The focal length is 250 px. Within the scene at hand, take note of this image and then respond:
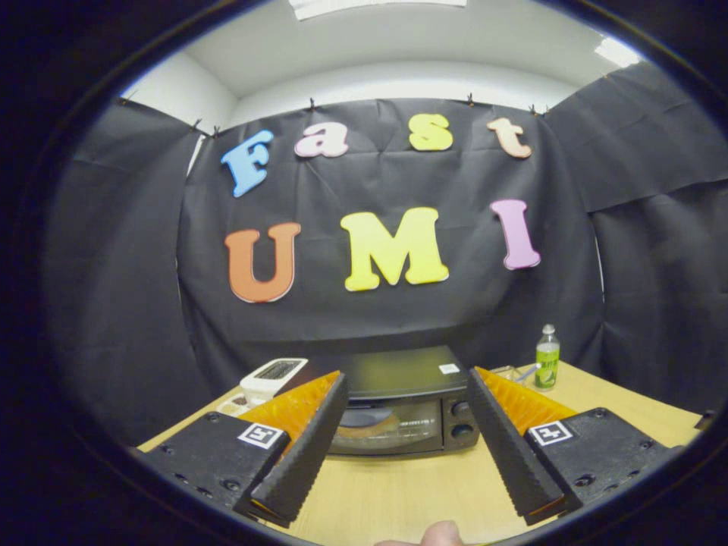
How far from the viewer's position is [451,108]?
0.937 m

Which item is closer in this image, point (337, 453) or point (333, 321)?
point (337, 453)

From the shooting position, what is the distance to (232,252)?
0.835m

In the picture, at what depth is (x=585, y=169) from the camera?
2.253 ft

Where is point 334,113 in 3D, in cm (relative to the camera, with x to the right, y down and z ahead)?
(-19.3, -90.0, 98.3)

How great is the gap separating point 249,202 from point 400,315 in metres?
0.756

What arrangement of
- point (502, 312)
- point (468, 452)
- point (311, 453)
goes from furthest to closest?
point (502, 312)
point (468, 452)
point (311, 453)

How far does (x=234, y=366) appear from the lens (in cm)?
75.8

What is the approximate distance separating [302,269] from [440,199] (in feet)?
1.825

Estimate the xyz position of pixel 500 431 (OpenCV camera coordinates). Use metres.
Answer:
(0.053, 0.075, 0.071)

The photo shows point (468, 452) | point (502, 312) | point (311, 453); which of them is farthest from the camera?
point (502, 312)

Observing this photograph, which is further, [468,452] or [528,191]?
[528,191]

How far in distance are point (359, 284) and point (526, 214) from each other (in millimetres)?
682

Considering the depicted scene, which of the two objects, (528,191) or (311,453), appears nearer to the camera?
(311,453)

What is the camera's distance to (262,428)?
72 millimetres

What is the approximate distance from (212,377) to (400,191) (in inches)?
41.73

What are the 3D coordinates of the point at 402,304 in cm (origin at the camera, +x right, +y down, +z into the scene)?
(11.5, 11.0, 74.7)

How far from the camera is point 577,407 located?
24.6 centimetres

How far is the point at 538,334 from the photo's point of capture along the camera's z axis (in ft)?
2.230

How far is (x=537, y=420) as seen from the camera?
2.59 inches

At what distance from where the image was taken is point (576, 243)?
716mm

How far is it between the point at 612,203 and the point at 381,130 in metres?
1.058

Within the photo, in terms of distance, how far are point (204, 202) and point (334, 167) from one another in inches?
23.86
